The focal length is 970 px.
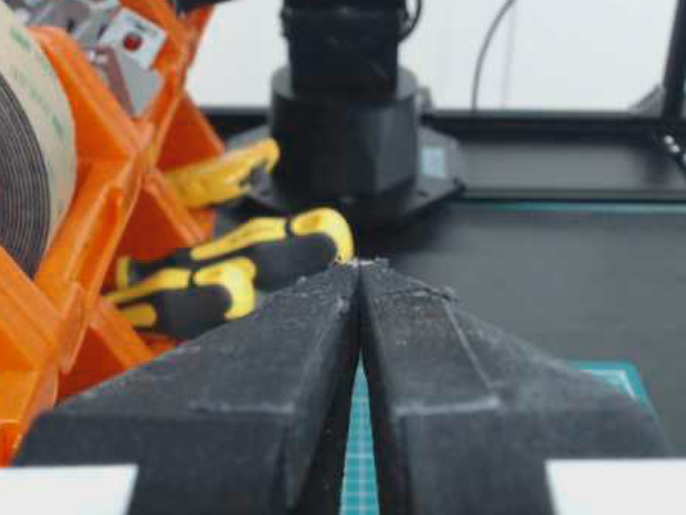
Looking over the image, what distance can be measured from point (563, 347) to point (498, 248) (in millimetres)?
125

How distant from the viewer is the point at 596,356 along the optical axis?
0.595 meters

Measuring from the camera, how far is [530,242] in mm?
714

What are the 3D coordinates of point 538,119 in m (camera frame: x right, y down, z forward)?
(0.179, -0.126, 0.885)

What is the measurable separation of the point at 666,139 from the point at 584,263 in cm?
25.8

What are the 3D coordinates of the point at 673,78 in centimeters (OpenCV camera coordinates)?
(30.5, -16.5, 88.4)

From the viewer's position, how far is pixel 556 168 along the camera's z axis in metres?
0.824

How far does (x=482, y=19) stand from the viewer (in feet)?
5.553

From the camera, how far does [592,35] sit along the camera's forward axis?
1707mm

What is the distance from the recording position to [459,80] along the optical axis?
1.750m

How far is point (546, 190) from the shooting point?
774 millimetres

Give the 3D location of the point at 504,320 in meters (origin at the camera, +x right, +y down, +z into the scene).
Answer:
(0.105, 0.041, 0.627)

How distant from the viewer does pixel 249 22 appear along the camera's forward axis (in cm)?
167.6

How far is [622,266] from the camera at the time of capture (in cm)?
68.4

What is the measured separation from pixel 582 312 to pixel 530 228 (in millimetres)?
114

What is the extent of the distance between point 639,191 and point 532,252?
125 mm

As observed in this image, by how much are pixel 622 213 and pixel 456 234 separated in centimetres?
13.8
